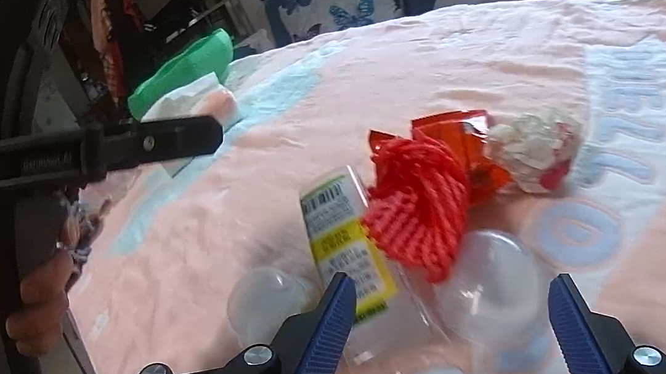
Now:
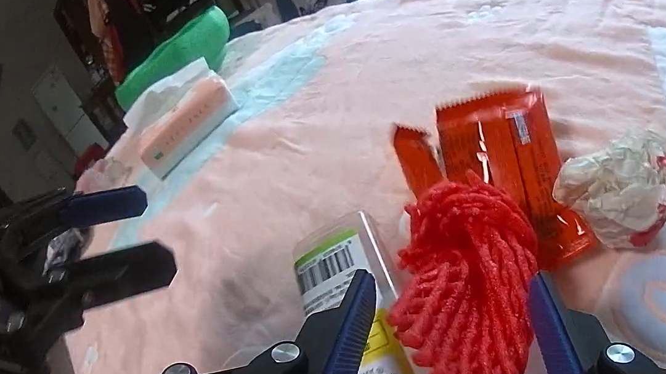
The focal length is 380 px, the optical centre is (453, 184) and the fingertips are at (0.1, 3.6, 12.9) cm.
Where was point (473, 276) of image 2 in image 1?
[420, 201]
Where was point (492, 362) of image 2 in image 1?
[432, 252]
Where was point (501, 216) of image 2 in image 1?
[439, 159]
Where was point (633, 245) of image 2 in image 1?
[544, 188]
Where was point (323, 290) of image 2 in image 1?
[320, 211]
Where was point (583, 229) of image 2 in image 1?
[507, 179]
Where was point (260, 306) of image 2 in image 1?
[266, 255]
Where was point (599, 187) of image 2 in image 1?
[510, 140]
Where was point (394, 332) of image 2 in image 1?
[366, 227]
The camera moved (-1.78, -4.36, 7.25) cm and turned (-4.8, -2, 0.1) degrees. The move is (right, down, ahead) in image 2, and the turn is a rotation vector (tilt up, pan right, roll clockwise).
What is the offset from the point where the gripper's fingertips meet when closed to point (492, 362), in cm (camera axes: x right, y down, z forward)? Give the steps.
Match in image 1: (432, 252)
Lens distortion: too large to triangulate
Depth: about 11.3 cm
Right of the camera: about 1.3 cm
Down from the camera: about 5.8 cm
From the fingertips = (right, down, depth) - fingertips = (1.3, 5.8, 11.3) - (0.1, 3.6, 12.9) = (1.2, 2.2, -1.6) cm
Between the fingers? maybe
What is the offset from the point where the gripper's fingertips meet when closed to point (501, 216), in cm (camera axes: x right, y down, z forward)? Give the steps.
Match in image 1: (439, 159)
Lens distortion: small
With the camera's turn undone = (439, 159) rotated by (4.8, 2, -0.1) degrees = (452, 127)
Shift in y = 127 - 216 = -89 px
Pixels from centre = 127 - 184 = -57 px
Depth = (focal length * move down - pixels from centre * move ahead) / shift = (380 * (-4.36) - (-57) * 7.25) / (-89) = (-1656.8 - (-413.25)) / (-89) = -1243.55 / (-89) = 14.0 cm
Right of the camera = (x - centre x) * depth / focal length = (501 - 453) * 14.0 / 380 = 1.8 cm
Down from the camera = (y - centre y) * depth / focal length = (216 - 184) * 14.0 / 380 = 1.2 cm
From the fingertips = (right, down, depth) - fingertips = (1.8, 1.2, 14.0) - (0.1, 3.6, 12.9) = (1.7, -2.4, 1.1) cm
Between the fingers? no
